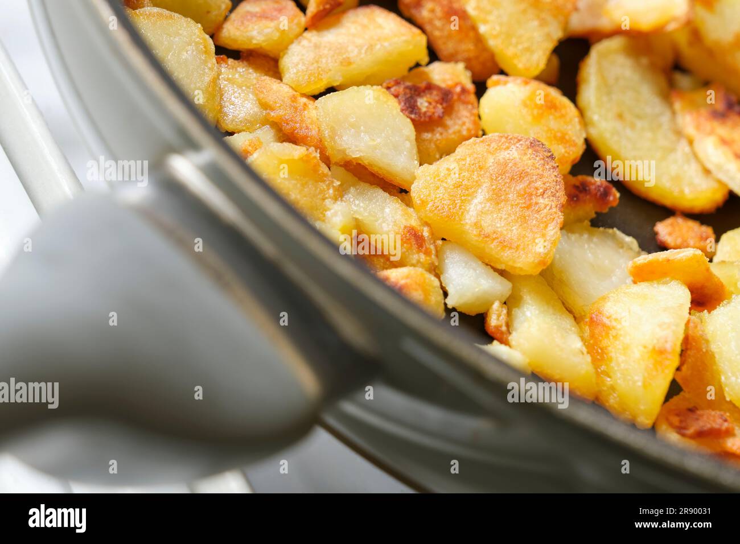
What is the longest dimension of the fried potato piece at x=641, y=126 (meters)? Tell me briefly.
I make the fried potato piece at x=641, y=126 about 0.048 m.

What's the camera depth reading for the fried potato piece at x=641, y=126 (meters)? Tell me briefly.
0.300 m.

